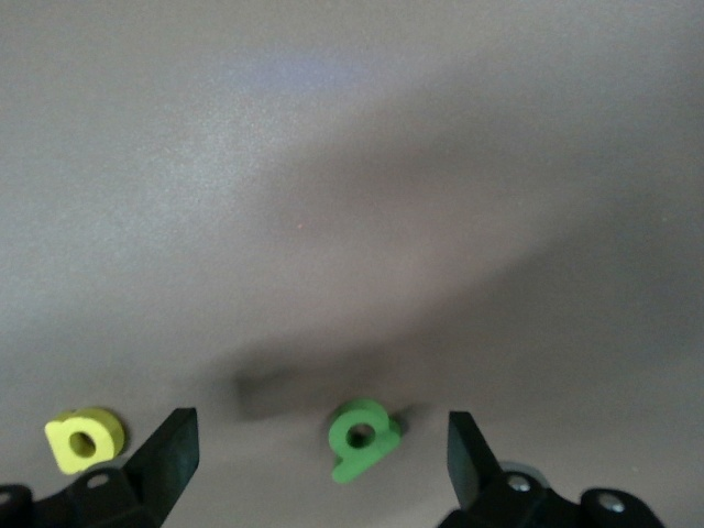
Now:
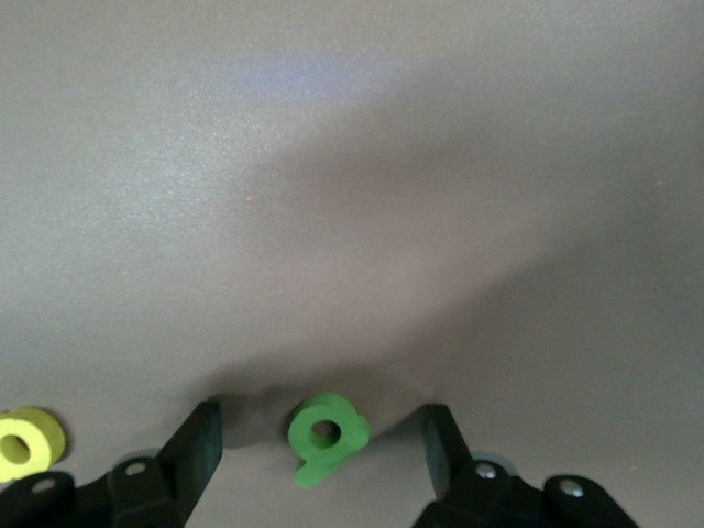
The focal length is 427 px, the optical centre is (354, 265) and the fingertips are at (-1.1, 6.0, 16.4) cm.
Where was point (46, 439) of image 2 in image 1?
[110, 435]
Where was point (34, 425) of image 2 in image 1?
[100, 422]
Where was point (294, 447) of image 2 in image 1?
[332, 446]
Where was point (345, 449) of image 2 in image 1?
[379, 449]
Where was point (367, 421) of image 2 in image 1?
[397, 423]
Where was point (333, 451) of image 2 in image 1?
[368, 451]
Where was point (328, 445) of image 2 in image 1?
[363, 445]
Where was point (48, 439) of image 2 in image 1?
[112, 435]
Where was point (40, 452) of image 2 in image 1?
[104, 447]
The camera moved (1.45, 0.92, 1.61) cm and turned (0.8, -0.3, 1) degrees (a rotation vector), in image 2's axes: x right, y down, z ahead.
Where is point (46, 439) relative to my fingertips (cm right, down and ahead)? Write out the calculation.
In image 1: (110, 435)
Lens distortion: small
With the camera's turn undone = (110, 435) rotated by (-0.8, 0.3, -1) degrees = (115, 446)
Shift in x = 115 − 46 = 69 px
Pixels from centre = 115 − 354 = -239 px
Depth = (focal length × move right − pixels from centre × move ahead) / shift = (427 × 1.45 − (-239) × 1.61) / 69 = (619.15 − (-384.79)) / 69 = 1003.94 / 69 = 14.5 cm
Right of the camera ≈ -10.6 cm
Down from the camera ≈ 6.0 cm
Offset = (right, down, depth) − fingertips = (-10.6, 6.0, 14.5) − (-1.1, 6.0, 16.4) = (-9.5, 0.0, -1.9) cm
Between the fingers? no
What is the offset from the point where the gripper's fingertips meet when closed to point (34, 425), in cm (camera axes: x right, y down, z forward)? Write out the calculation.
In image 1: (100, 422)
Lens distortion: small
With the camera's turn undone = (100, 422) rotated by (-0.8, 0.3, -1) degrees = (105, 433)
Shift in x = 105 − 34 = 71 px
Pixels from centre = 105 − 354 = -249 px
Depth = (focal length × move right − pixels from centre × move ahead) / shift = (427 × 1.45 − (-249) × 1.61) / 71 = (619.15 − (-400.89)) / 71 = 1020.04 / 71 = 14.4 cm
Right of the camera = (x − centre x) × depth / focal length = (34 − 354) × 14.4 / 427 = -10.8 cm
Down from the camera = (y − centre y) × depth / focal length = (425 − 265) × 14.4 / 427 = 5.4 cm
Offset = (right, down, depth) − fingertips = (-10.8, 5.4, 14.4) − (-1.1, 6.0, 16.4) = (-9.7, -0.6, -2.0) cm
Between the fingers? no
